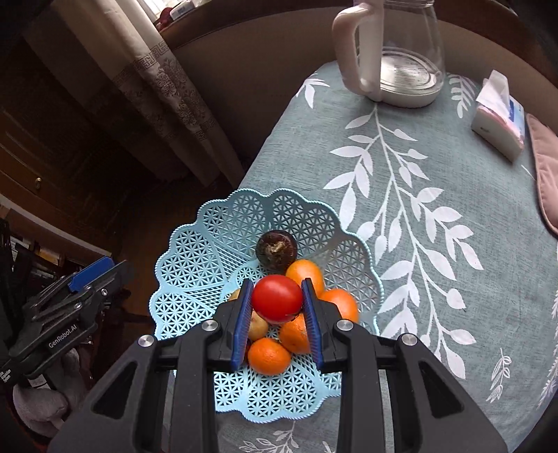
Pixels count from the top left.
Query: Is point (x=350, y=309) further back in the scene than point (x=187, y=148)? (yes/no)
Result: no
Query: Tell me the distance from the viewpoint to point (x=434, y=252). Measure in cm.
Result: 17.7 cm
Query: Checking: how far is point (x=361, y=201) from point (x=350, y=309) (cm)?
Result: 11.8 cm
Query: distance point (x=434, y=252) and point (x=391, y=304)
Measure in cm.
Result: 7.1 cm
Query: I want to know how far point (x=187, y=148) is from point (x=210, y=299). Measure in cm.
Result: 96.7 cm
